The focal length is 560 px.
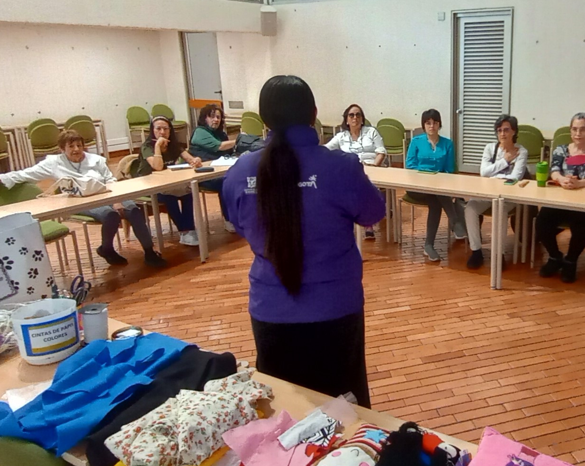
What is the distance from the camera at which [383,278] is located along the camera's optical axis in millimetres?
4026

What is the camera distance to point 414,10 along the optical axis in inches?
268

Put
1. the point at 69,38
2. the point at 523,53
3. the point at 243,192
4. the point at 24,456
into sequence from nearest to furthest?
the point at 24,456 → the point at 243,192 → the point at 523,53 → the point at 69,38

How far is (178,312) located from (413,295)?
5.13ft

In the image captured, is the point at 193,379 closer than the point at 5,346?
Yes

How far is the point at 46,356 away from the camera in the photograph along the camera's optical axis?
1599mm

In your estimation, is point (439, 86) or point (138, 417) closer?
point (138, 417)

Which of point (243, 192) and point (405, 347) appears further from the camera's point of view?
point (405, 347)

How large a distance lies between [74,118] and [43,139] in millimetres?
811

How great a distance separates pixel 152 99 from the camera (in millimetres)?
10245

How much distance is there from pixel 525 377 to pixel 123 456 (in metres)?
2.17

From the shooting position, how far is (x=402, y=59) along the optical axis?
23.2ft

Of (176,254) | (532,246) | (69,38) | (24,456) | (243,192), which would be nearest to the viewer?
(24,456)

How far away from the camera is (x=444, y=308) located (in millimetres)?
3497

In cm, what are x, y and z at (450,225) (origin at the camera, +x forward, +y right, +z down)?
(462, 131, -6)

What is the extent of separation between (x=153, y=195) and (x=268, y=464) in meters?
3.87

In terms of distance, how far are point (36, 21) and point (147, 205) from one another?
206 centimetres

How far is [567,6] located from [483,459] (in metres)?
6.07

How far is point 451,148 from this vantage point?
4464mm

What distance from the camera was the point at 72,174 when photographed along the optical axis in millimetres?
4201

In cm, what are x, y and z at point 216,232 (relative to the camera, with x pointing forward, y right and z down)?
(533, -73, -1)

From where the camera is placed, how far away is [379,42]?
7.21m

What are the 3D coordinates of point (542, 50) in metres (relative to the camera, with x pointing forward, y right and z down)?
(6.09, 2.72, -1.99)
